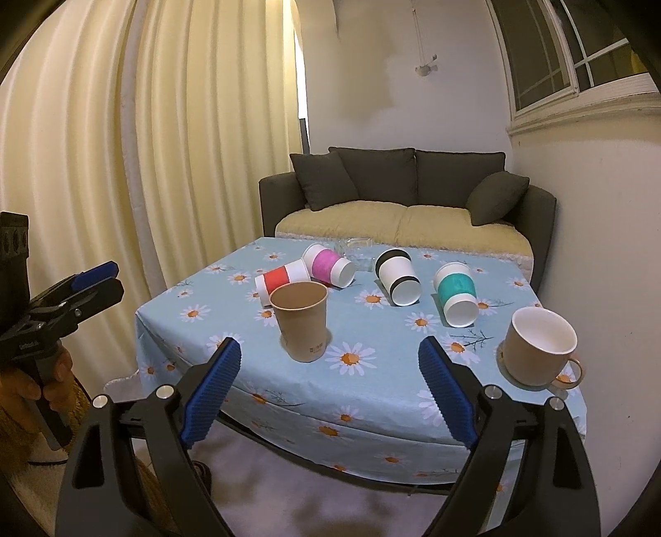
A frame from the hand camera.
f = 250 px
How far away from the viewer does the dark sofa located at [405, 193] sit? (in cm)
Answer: About 138.6 centimetres from the camera.
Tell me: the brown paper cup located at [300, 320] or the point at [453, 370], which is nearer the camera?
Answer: It's the point at [453, 370].
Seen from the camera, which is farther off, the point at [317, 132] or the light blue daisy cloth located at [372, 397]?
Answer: I'd go with the point at [317, 132].
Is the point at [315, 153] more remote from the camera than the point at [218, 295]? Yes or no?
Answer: Yes.
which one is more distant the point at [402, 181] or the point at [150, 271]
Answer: I'd go with the point at [402, 181].
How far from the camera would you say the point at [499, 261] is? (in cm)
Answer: Roughly 56.5 centimetres from the viewpoint.
